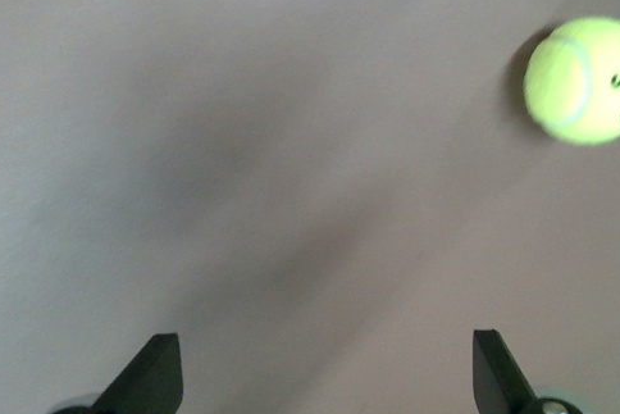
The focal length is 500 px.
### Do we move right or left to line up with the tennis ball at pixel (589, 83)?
right

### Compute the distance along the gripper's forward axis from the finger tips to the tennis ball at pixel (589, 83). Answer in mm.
99

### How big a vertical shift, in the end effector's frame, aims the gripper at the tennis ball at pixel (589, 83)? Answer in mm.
88 up

